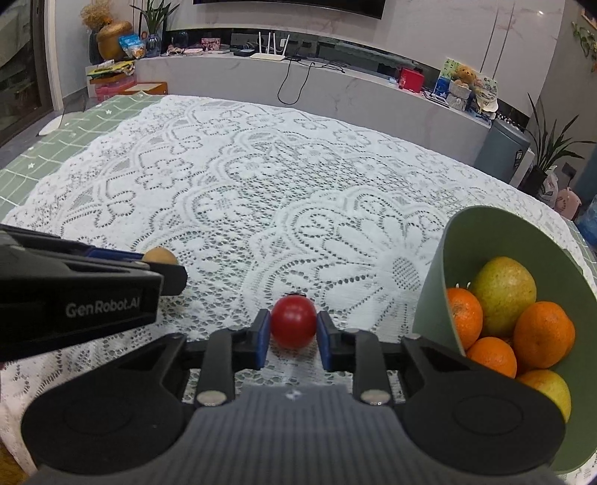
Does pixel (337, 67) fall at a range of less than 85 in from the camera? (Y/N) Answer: Y
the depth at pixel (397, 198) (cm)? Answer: Approximately 30.8 cm.
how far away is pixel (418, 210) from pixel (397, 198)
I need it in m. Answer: Approximately 0.028 m.
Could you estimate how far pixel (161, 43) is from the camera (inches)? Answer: It's about 57.9 in away.
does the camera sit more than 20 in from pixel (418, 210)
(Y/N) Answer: N
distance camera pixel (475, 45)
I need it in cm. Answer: It's about 110.4 cm away.
